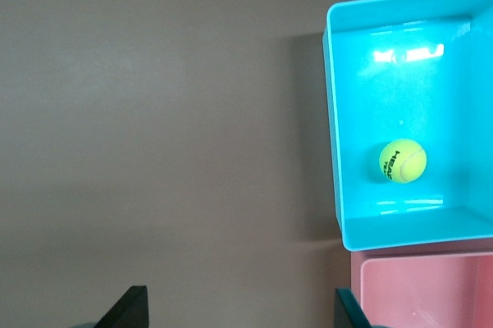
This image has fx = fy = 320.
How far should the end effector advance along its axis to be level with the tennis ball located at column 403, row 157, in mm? 296
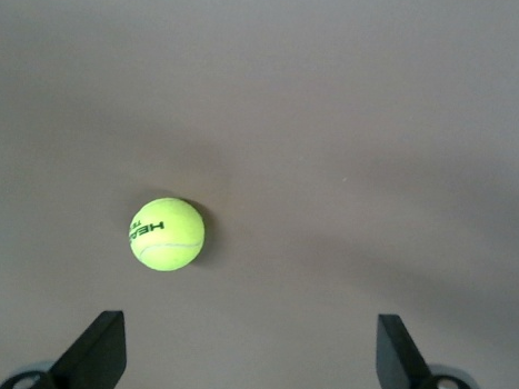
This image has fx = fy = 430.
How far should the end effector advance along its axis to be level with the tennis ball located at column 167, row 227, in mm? 209
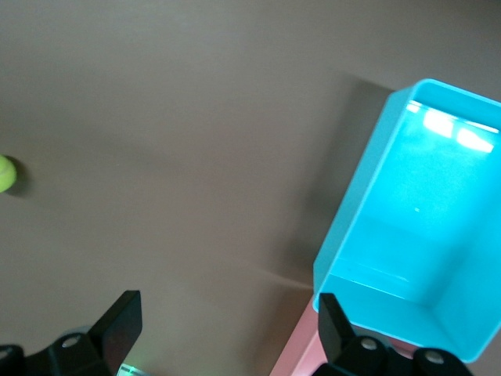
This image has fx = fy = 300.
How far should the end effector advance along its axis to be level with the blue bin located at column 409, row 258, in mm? 313
